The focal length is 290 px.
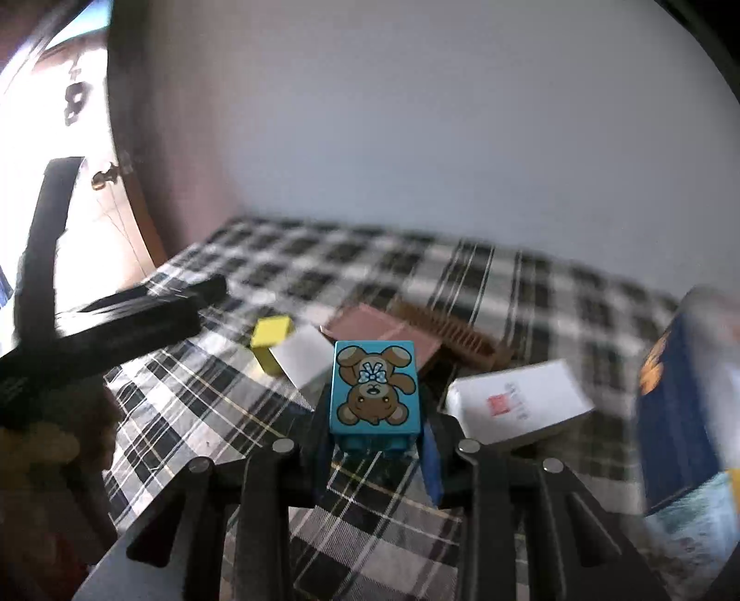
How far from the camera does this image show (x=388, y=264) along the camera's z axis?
0.957 feet

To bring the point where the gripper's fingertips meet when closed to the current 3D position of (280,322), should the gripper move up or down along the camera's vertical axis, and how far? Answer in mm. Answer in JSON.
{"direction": "up", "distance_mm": 34}

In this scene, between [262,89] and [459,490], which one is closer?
[459,490]

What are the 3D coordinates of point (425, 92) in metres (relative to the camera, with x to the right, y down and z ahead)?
(0.059, -0.254, 0.240)

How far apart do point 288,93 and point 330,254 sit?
26.1 centimetres

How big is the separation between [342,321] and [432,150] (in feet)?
0.770

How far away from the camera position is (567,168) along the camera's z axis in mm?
220

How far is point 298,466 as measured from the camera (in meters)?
0.071

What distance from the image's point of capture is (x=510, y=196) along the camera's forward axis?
0.903 ft

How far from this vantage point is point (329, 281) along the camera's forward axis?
0.908 ft

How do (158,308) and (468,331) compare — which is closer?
(158,308)

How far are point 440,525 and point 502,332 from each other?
146 mm

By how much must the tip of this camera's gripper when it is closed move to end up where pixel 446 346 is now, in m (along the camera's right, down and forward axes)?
(0.048, -0.018, 0.054)

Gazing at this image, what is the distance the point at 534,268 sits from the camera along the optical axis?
0.877ft

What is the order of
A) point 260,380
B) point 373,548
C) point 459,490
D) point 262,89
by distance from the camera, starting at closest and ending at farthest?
point 459,490 < point 373,548 < point 260,380 < point 262,89

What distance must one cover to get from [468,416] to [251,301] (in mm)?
226

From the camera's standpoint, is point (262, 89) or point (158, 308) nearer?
point (158, 308)

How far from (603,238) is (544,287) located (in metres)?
0.120

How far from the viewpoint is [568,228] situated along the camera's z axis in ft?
0.851

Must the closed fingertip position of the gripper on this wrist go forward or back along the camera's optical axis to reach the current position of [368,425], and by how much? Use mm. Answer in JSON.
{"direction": "back", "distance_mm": 41}

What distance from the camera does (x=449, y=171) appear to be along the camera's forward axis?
29.2 centimetres

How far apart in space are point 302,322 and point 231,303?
93 millimetres

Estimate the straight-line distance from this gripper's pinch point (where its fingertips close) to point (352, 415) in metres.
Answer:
0.040

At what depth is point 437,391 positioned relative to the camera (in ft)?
0.566

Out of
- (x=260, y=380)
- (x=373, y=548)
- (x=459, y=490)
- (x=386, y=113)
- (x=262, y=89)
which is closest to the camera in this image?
(x=459, y=490)

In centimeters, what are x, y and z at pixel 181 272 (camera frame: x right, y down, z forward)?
(-27.9, -6.8, 34.3)

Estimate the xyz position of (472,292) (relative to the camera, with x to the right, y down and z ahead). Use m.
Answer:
(0.090, -0.023, 0.243)
